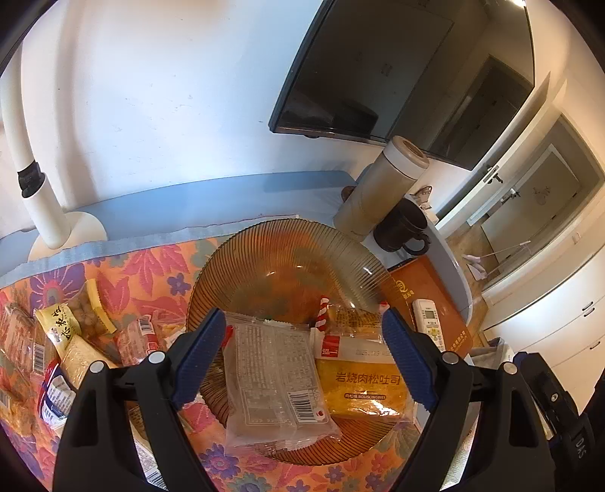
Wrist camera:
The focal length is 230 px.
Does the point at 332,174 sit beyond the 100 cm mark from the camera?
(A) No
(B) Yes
(A) No
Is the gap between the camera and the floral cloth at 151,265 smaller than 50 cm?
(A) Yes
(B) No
(A) Yes
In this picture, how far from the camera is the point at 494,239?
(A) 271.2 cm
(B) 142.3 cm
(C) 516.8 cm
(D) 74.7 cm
(A) 271.2 cm
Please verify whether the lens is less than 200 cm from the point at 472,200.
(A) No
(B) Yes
(B) Yes
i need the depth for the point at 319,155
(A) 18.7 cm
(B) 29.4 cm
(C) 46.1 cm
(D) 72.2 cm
(C) 46.1 cm
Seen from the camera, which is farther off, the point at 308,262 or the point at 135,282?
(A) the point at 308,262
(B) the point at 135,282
(A) the point at 308,262
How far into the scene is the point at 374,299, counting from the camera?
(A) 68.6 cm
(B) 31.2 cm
(B) 31.2 cm
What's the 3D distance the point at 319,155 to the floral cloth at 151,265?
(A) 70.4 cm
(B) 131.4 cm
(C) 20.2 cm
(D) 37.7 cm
(D) 37.7 cm
